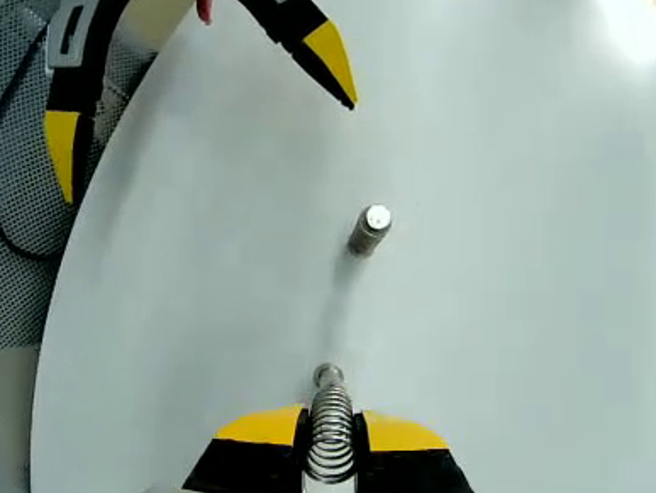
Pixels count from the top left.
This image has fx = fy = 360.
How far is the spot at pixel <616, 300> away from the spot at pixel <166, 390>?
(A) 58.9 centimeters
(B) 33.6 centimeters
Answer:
B
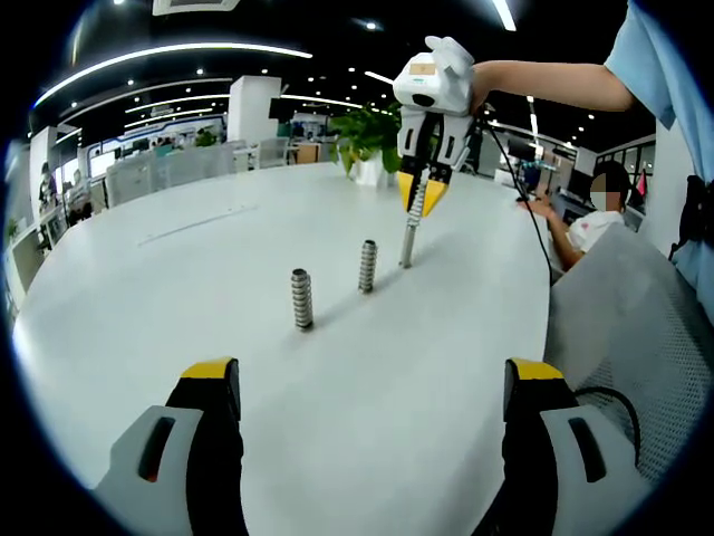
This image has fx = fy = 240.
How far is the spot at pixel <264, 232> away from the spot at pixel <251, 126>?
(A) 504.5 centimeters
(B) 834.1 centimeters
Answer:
A
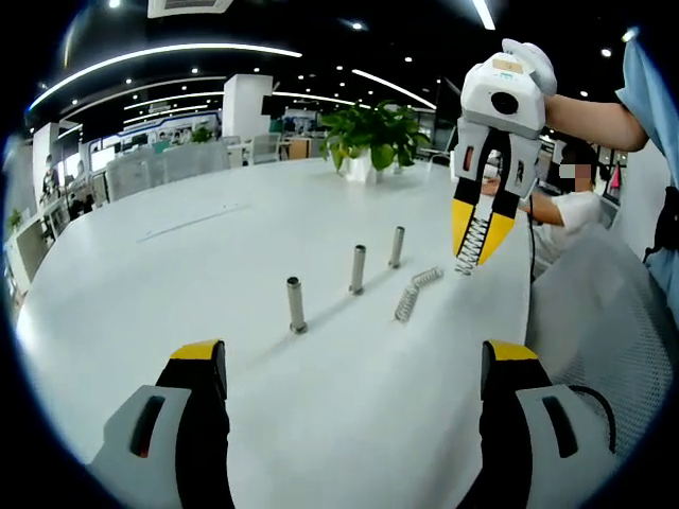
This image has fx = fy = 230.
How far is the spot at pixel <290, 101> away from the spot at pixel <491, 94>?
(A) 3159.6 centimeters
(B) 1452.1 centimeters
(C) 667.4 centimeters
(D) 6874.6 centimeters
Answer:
C
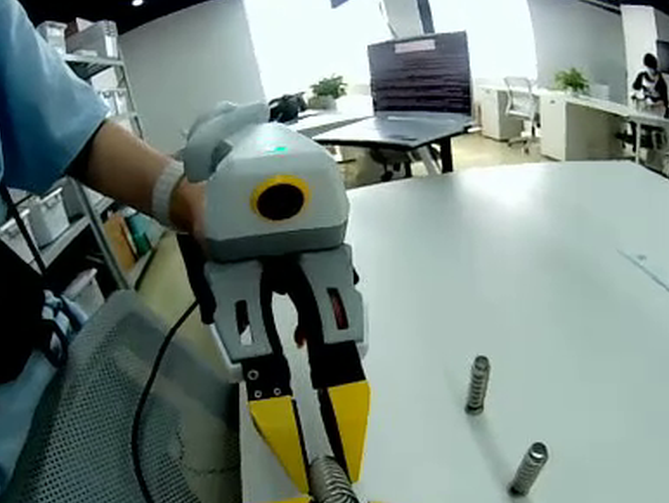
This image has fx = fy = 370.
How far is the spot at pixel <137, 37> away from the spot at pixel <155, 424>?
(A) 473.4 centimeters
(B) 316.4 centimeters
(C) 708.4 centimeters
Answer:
A
